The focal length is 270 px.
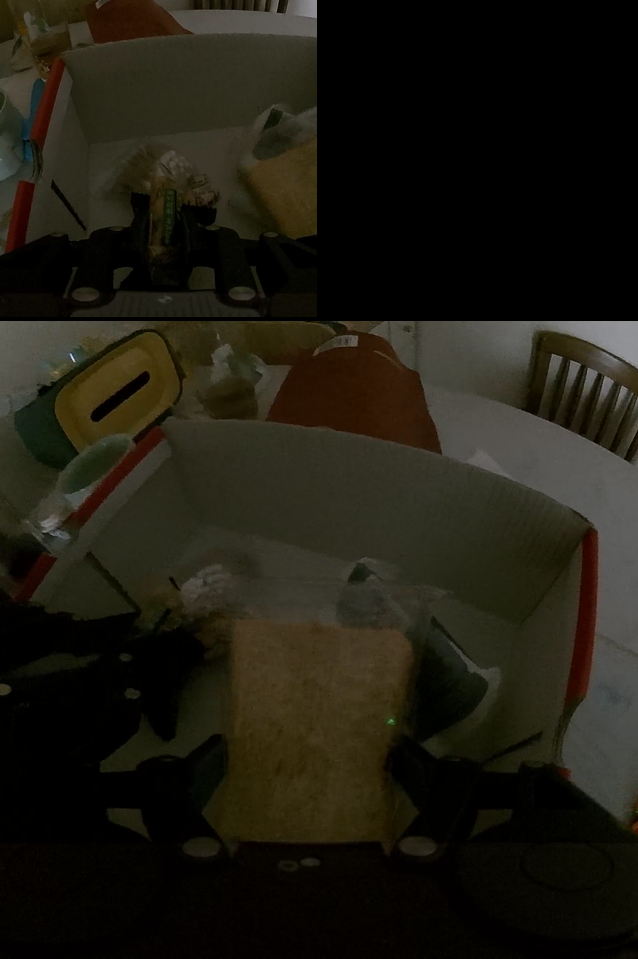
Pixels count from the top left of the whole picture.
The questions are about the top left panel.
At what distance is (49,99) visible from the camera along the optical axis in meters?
0.161

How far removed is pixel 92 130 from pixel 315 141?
199mm

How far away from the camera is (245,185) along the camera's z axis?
0.734ft

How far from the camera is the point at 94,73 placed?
20.6 centimetres

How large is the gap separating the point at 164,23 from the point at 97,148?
0.228 meters

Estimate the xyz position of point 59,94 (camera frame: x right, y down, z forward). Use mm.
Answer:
(-70, -44, 174)

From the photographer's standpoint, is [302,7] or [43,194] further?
[302,7]

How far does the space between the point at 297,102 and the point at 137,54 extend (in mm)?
168

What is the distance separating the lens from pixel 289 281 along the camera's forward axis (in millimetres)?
61

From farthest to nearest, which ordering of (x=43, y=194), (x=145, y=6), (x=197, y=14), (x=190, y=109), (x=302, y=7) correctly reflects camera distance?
1. (x=302, y=7)
2. (x=197, y=14)
3. (x=145, y=6)
4. (x=190, y=109)
5. (x=43, y=194)

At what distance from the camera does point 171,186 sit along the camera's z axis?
18.2 centimetres

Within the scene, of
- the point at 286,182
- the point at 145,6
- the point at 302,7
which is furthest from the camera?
the point at 302,7

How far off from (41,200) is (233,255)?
0.329 ft

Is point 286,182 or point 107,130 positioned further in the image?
point 107,130

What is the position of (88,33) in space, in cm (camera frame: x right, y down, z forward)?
(-12.5, -22.2, 43.0)

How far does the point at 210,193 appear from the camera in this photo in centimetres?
19.7

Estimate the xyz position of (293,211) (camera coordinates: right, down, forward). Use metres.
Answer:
(0.097, 0.039, 0.172)

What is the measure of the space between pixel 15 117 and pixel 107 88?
9.7cm

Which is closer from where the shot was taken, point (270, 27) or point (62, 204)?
point (62, 204)

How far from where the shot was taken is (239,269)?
2.85 inches

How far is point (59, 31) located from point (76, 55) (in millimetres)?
160

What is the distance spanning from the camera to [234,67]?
0.215 m

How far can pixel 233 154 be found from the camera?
251 mm
